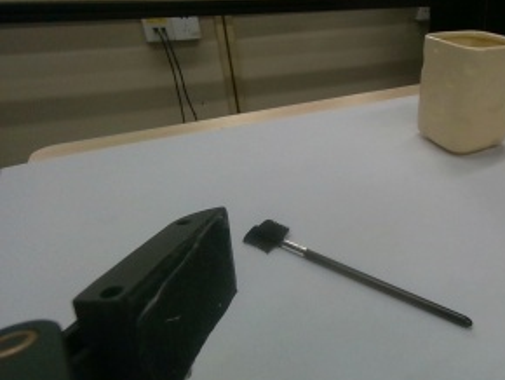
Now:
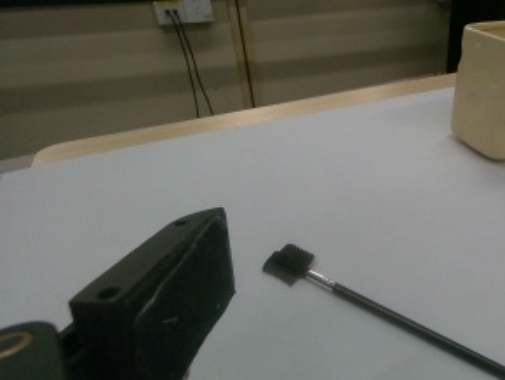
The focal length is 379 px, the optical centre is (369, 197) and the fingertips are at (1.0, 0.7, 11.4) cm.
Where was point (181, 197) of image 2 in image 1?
[171, 188]
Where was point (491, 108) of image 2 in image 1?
[450, 106]
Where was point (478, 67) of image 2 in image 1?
[437, 70]
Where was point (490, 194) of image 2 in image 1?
[451, 182]
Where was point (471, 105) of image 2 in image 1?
[432, 104]
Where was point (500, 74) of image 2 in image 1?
[455, 75]
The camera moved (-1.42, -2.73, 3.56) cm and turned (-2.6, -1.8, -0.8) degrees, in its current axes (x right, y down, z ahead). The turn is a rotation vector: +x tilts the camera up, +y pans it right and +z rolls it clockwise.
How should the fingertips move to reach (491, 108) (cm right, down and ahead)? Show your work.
Match in image 1: (450, 106)
Lens distortion: small
Corrected for the turn = (450, 106) rotated by (2.6, 1.8, 0.8) degrees = (465, 88)
Parallax in x = 465 - 491 = -26 px
Pixels from centre = 465 - 369 = 96 px
Depth = (focal length × move right - pixels from centre × move ahead) / parallax = (379 × (-1.42) - 96 × 3.56) / (-26) = (-538.18 - 341.76) / (-26) = -879.94 / (-26) = 33.8 cm
Right of the camera = (x - centre x) × depth / focal length = (491 - 369) × 33.8 / 379 = 10.9 cm
Down from the camera = (y - centre y) × depth / focal length = (108 - 197) × 33.8 / 379 = -7.9 cm
Offset = (right, down, depth) - fingertips = (10.9, -7.9, 33.8) - (1.0, 0.7, 11.4) = (9.9, -8.6, 22.4) cm
Between the fingers? no
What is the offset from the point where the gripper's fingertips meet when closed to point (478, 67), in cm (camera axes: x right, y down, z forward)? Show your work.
Match in image 1: (437, 70)
Lens distortion: small
Corrected for the turn = (437, 70) rotated by (2.6, 1.8, 0.8) degrees = (453, 51)
Parallax in x = 453 - 478 = -25 px
Pixels from centre = 453 - 369 = 84 px
Depth = (focal length × move right - pixels from centre × move ahead) / parallax = (379 × (-1.42) - 84 × 3.56) / (-25) = (-538.18 - 299.04) / (-25) = -837.22 / (-25) = 33.5 cm
Right of the camera = (x - centre x) × depth / focal length = (478 - 369) × 33.5 / 379 = 9.6 cm
Down from the camera = (y - centre y) × depth / focal length = (67 - 197) × 33.5 / 379 = -11.5 cm
Offset = (right, down, depth) - fingertips = (9.6, -11.5, 33.5) - (1.0, 0.7, 11.4) = (8.6, -12.2, 22.1) cm
Between the fingers? no
